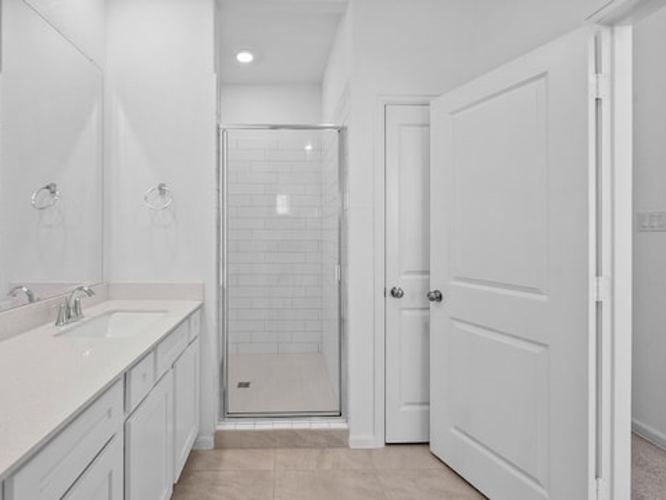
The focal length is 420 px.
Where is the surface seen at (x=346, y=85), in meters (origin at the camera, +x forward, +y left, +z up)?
(2.62, -0.07, 1.02)

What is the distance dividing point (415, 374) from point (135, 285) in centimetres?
172

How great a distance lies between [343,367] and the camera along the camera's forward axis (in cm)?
267

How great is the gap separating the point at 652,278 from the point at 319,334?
1.97 meters

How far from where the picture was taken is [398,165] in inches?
98.0

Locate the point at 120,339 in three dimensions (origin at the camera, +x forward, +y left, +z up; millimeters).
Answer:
(1497, 790, -332)

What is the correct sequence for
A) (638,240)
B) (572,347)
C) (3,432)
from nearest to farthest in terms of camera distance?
(3,432)
(572,347)
(638,240)

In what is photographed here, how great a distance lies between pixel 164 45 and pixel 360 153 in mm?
1305

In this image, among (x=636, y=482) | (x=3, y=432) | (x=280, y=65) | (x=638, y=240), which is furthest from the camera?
(x=280, y=65)

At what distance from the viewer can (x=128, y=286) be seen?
2364 mm

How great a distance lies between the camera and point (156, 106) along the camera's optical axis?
2.39 m

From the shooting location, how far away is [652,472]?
2280mm

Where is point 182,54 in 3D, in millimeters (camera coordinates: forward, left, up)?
(2396, 884, 1142)

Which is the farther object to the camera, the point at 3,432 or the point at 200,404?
the point at 200,404

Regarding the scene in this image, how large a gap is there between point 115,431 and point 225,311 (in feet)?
4.76

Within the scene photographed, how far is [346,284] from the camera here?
2.62 meters

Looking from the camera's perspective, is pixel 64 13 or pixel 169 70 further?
pixel 169 70

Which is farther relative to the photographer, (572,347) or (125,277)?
(125,277)

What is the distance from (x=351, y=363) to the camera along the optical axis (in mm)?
2453

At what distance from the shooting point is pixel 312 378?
2.86 metres

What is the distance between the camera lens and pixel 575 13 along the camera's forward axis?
1.96 m

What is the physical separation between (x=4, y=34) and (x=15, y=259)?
2.83ft

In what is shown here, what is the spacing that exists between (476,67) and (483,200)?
3.14ft
